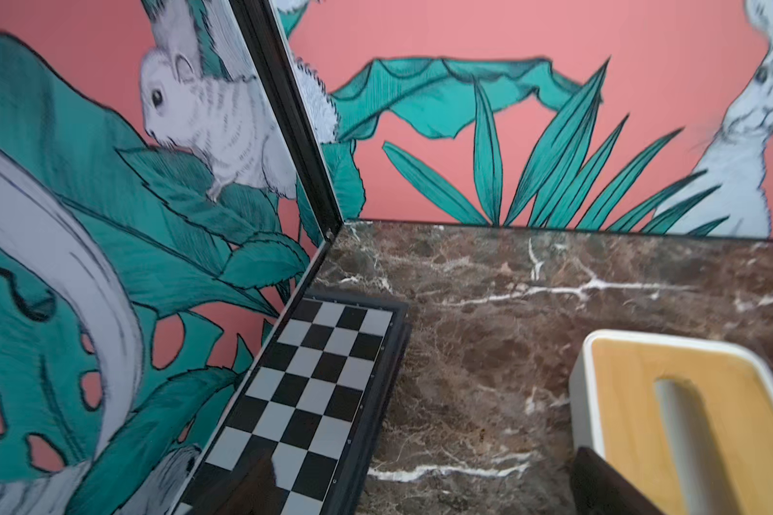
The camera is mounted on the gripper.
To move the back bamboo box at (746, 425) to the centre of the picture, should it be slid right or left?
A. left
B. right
A.
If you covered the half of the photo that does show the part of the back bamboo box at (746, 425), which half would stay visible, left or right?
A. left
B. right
A.
